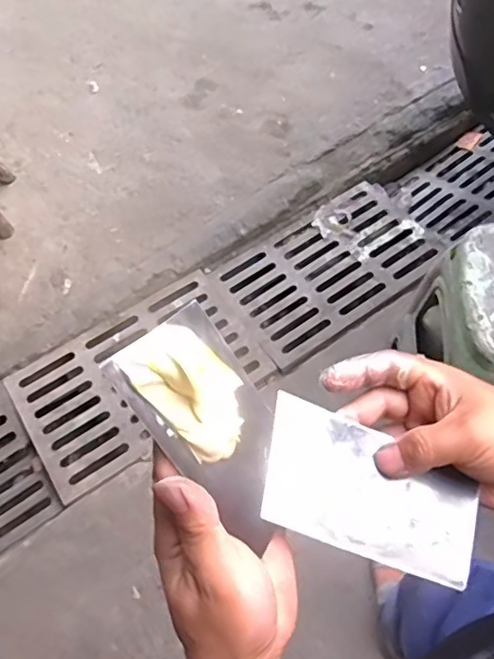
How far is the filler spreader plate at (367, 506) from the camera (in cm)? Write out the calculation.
Endpoints: (268, 453), (474, 535)
Actual size: about 13.2 cm
Size in pixels = sqrt((474 - 268)^2 + (535 - 453)^2) = 222 px
Focal length: about 590 px
Distance from the camera = focal length * actual size / size in pixels = 590 * 13.2 / 222 = 35.1 cm
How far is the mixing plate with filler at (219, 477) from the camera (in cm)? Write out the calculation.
Endpoints: (115, 352), (264, 552)
Actual size: about 13.2 cm
Size in pixels = sqrt((264 - 115)^2 + (552 - 352)^2) = 249 px
Distance from the camera = focal length * actual size / size in pixels = 590 * 13.2 / 249 = 31.3 cm
